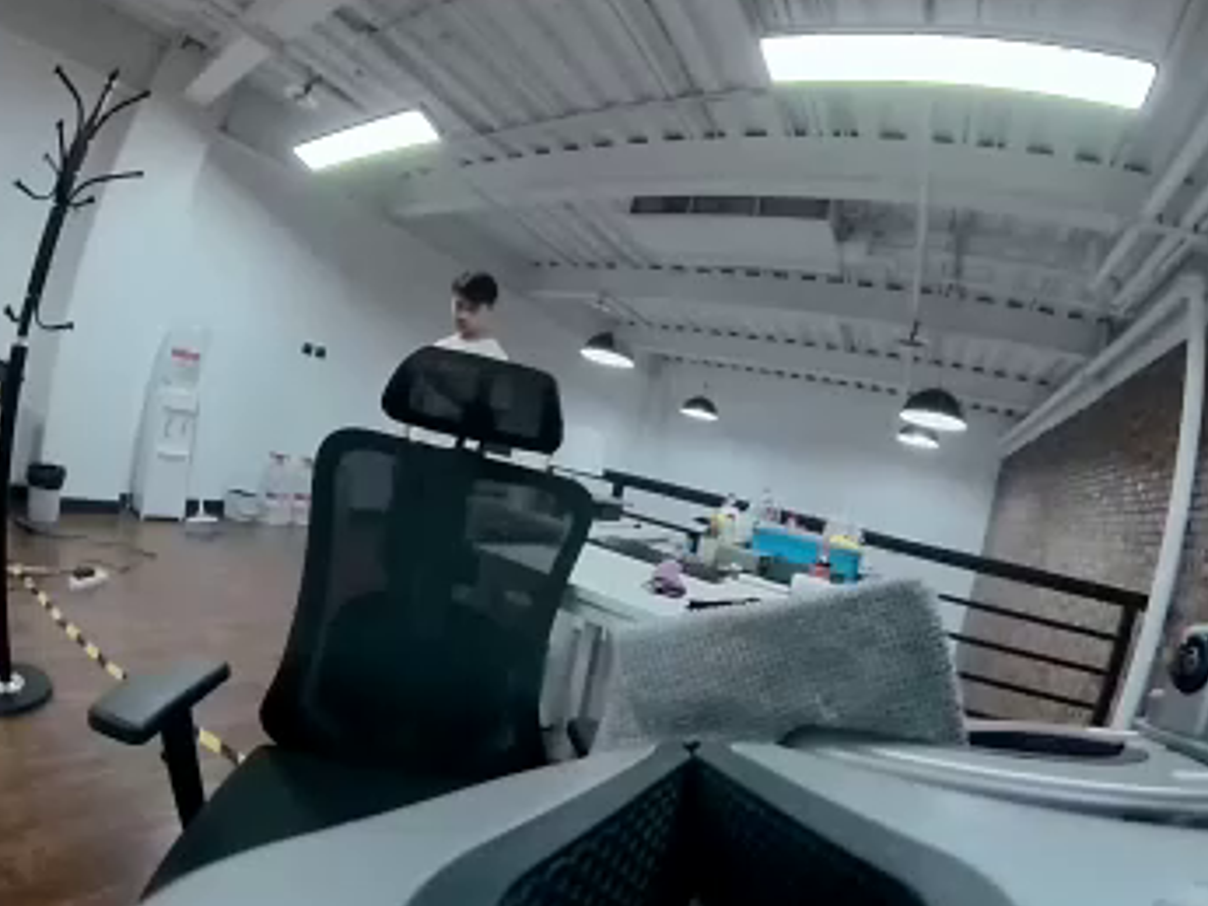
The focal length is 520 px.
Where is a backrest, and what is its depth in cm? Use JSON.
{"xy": [439, 561], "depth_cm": 87.8}
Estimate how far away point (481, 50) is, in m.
2.188
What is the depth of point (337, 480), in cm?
84.6
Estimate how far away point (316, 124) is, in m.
2.821
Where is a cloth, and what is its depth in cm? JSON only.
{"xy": [852, 659], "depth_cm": 12.4}
